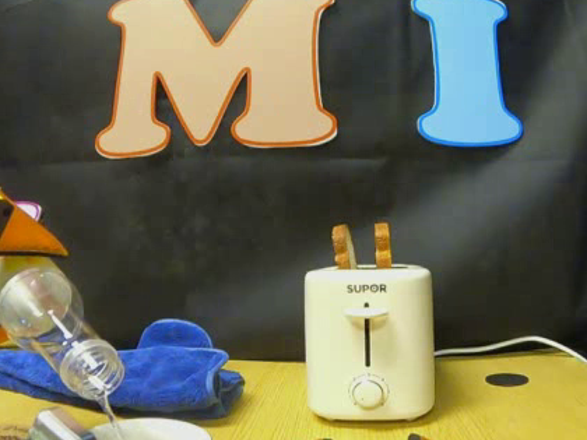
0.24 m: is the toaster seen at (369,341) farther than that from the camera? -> yes
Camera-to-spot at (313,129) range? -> approx. 0.695 m
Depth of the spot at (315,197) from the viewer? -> approx. 0.708 m
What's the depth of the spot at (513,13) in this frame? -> approx. 0.662 m
